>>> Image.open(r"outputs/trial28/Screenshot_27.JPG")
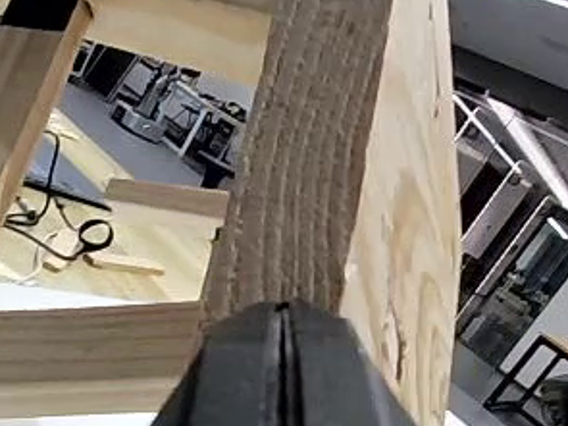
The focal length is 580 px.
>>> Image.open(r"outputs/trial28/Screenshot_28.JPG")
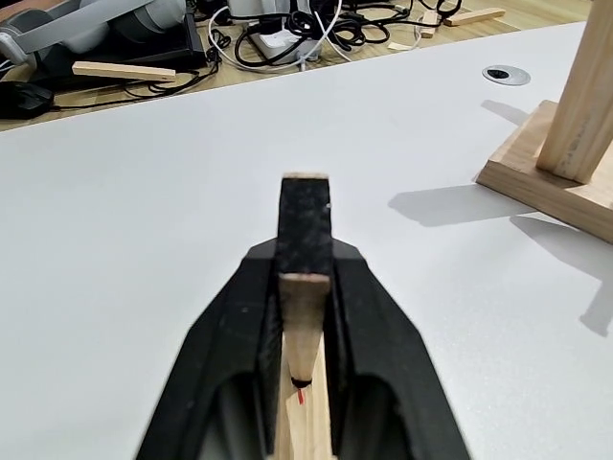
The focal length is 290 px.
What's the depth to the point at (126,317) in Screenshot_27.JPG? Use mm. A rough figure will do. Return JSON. {"answer_mm": 138}
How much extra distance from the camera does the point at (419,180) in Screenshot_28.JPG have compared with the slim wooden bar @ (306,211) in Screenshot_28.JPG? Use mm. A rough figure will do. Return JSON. {"answer_mm": 189}
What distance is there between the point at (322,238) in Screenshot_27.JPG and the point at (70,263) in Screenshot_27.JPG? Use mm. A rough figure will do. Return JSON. {"answer_mm": 647}
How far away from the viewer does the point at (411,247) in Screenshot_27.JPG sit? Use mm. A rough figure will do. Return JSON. {"answer_mm": 148}
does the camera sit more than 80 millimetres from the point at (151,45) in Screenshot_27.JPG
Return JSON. {"answer": true}
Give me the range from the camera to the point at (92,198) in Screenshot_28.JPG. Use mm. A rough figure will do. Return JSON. {"answer_mm": 271}
